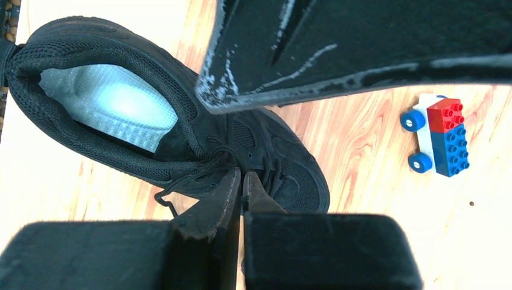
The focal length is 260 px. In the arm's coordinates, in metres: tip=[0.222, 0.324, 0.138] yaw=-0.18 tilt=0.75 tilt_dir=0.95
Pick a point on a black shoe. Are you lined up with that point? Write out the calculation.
Black shoe: pixel (102, 87)
Going straight down, the gripper lands at: (229, 162)
Offset right in the image ≈ -0.076 m
Offset up in the image ≈ 0.050 m
Image right, in the arm's axes = (cos(yaw), sin(yaw)) = (cos(-0.18), sin(-0.18)) = (0.984, -0.179)
Image up, in the arm's axes = (-sin(yaw), cos(yaw)) = (0.179, 0.984)
Move = offset right * image right + offset up * image up = -0.076 * (0.984, -0.179) + 0.050 * (0.179, 0.984) = (-0.066, 0.063) m
New position = tip + move = (0.222, 0.324) + (-0.066, 0.063) = (0.156, 0.387) m
Length of the move = sqrt((-0.066)^2 + 0.063^2) = 0.091 m
Lined up (within 0.02 m)? 0.091 >= 0.02, so no
